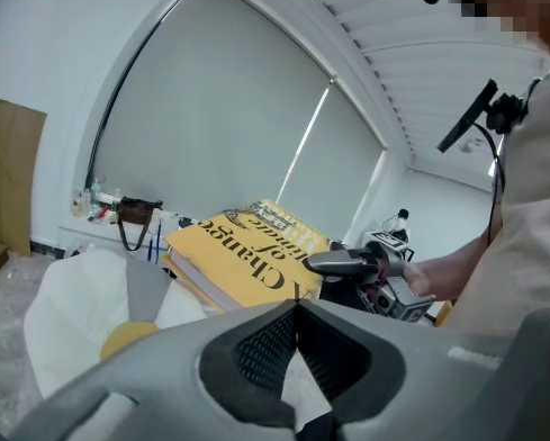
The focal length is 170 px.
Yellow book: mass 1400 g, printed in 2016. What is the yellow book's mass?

The yellow book's mass is 1400 g.

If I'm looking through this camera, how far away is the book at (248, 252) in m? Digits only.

0.20

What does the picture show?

A gripper's-eye view of a bright room where a person holds a gripper-like device beside a large yellow book, with shaded windows behind.

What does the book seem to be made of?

The book seems to be made of paper with a printed yellow cover.

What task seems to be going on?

Handling a book with grippers

